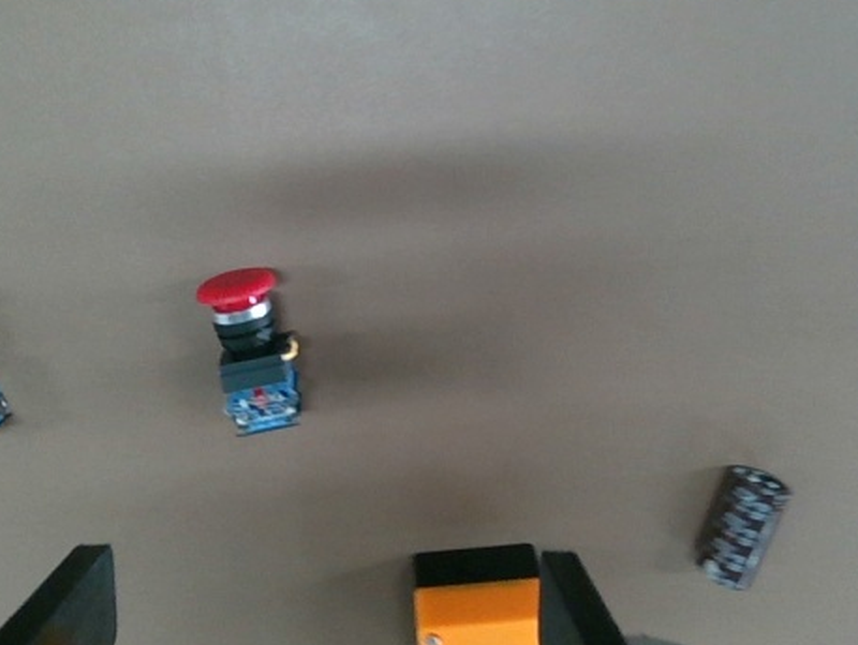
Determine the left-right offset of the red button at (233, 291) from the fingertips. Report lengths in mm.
left by 58 millimeters
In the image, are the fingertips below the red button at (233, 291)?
yes
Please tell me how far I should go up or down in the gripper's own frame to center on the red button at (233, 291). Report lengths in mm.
up by 45 millimeters
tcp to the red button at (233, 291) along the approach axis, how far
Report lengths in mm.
189 millimeters
